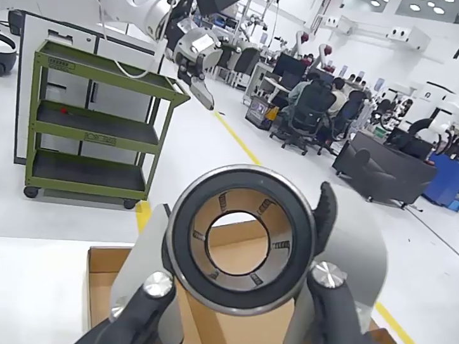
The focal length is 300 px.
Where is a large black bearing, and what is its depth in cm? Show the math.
Pixel: (261, 192)
Opposite edges: (214, 309), (267, 169)
Apparent size = sqrt((267 - 214)^2 + (309 - 169)^2) = 150 px
Real size ≈ 5.2 cm
Distance from the camera = focal length * real size / apparent size = 300 * 5.2 / 150 = 10.4 cm
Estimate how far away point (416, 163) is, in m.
3.137
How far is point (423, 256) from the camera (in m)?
2.807
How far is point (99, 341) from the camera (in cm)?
7.4
